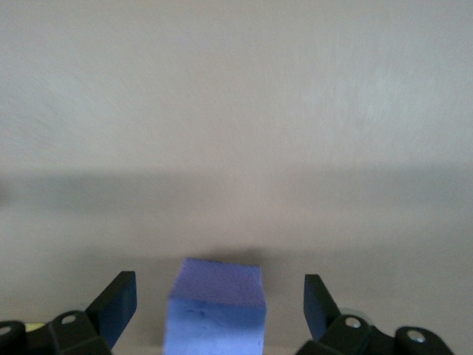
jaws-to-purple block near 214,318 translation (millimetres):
left by 3; down by 14; back by 6
